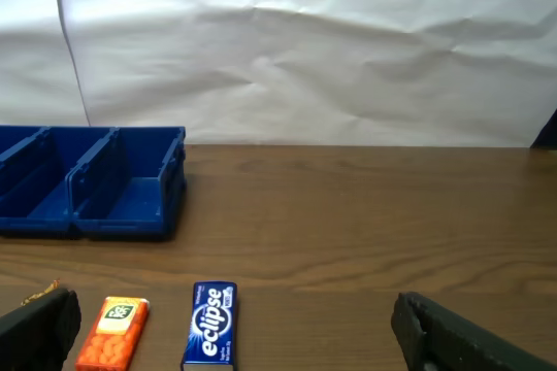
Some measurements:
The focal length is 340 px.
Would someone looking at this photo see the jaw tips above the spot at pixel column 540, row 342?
yes
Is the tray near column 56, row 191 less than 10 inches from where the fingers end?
no
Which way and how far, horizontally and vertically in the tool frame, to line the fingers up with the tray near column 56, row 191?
left 10.2 inches, down 5.8 inches
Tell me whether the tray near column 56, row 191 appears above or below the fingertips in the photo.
above
